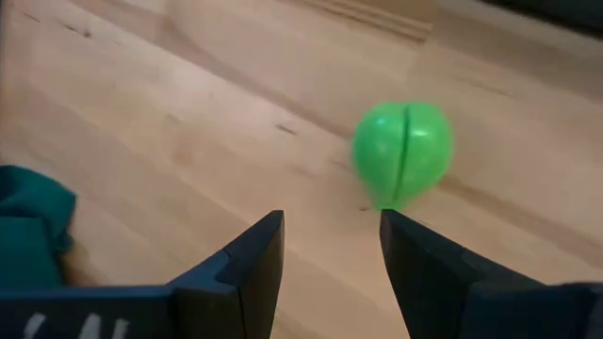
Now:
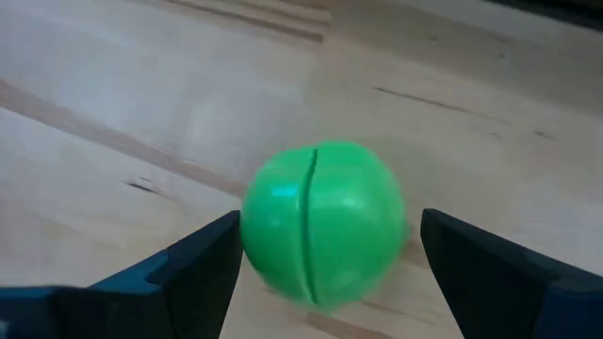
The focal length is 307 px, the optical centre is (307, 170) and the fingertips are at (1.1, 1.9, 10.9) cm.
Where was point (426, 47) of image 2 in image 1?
[498, 53]
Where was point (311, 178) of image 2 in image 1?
[409, 119]
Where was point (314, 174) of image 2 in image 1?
[411, 118]
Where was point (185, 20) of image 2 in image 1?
[328, 21]
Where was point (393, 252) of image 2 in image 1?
[435, 180]
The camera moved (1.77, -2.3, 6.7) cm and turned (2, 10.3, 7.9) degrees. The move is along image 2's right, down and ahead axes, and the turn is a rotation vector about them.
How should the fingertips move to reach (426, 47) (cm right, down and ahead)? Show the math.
Same point in image 1: (498, 53)
Lens distortion: small, but the point shifts too little to triangulate reliably
Depth ≈ 10.6 cm
Right of the camera = (x - centre x) × depth / focal length = (426 - 307) × 10.6 / 307 = 4.1 cm
Down from the camera = (y - centre y) × depth / focal length = (47 - 170) × 10.6 / 307 = -4.2 cm
Offset = (right, down, depth) - fingertips = (4.1, -4.2, 10.6) - (1.1, 1.9, 10.9) = (3.0, -6.1, -0.3) cm
Between the fingers? no
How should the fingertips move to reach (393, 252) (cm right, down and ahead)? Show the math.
Same point in image 1: (435, 180)
Lens distortion: small
With the camera's turn undone = (435, 180) rotated by (-2, -10.3, -7.9) degrees = (375, 177)
Disparity in y = 177 - 252 = -75 px
Pixels from centre = 177 - 170 = 7 px
Depth = (focal length × move down - pixels from centre × move ahead) / disparity = (307 × (-2.3) - 7 × 6.7) / (-75) = (-706.1 - 46.9) / (-75) = -753 / (-75) = 10.0 cm
Right of the camera = (x - centre x) × depth / focal length = (393 - 307) × 10.0 / 307 = 2.8 cm
Down from the camera = (y - centre y) × depth / focal length = (252 - 170) × 10.0 / 307 = 2.7 cm
Offset = (right, down, depth) - fingertips = (2.8, 2.7, 10.0) - (1.1, 1.9, 10.9) = (1.7, 0.8, -0.9) cm
Between the fingers? yes
